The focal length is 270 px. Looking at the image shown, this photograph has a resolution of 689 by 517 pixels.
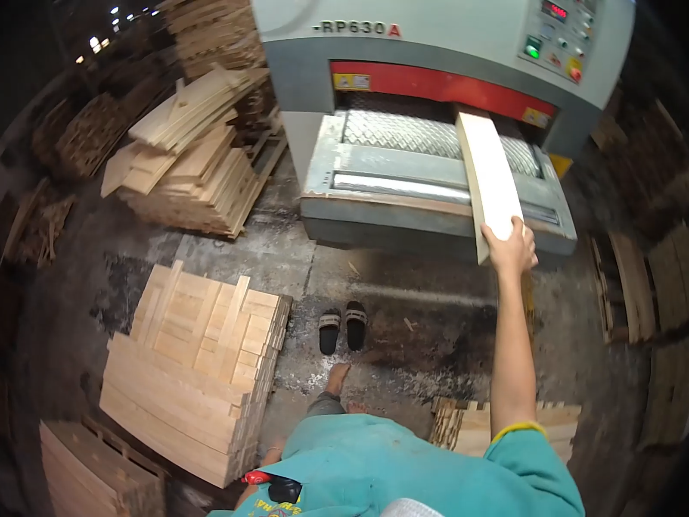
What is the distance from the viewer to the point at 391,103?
2.527 feet

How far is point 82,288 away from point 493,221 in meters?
3.031

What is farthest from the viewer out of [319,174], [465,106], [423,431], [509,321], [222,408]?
[423,431]

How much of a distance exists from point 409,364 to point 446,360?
0.720 ft

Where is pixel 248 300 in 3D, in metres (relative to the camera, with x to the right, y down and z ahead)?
(-0.451, 0.197, 1.182)

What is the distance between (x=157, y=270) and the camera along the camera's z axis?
4.065ft

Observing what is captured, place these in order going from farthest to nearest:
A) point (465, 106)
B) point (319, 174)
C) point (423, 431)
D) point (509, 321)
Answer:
point (423, 431)
point (465, 106)
point (319, 174)
point (509, 321)

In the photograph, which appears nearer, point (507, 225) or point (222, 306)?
point (507, 225)

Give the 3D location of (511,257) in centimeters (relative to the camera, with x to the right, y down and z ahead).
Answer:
(30.8, -0.3, 41.8)

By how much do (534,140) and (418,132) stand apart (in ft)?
1.649

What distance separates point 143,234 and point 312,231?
185.5cm

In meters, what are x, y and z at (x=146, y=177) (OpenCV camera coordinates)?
(-1.026, -0.433, 1.058)

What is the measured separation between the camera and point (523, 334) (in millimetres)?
354

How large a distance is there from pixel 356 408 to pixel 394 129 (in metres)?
1.254

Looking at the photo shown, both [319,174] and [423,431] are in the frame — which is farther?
[423,431]

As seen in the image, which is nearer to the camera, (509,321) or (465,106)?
(509,321)

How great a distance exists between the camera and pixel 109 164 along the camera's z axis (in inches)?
45.41

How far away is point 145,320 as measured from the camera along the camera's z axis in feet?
3.659

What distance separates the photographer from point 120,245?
163.1 cm

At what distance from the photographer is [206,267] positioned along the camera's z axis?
1.609 m

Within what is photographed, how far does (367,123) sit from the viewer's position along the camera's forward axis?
721 mm

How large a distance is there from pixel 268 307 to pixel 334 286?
481 millimetres

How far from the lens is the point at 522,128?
729 mm
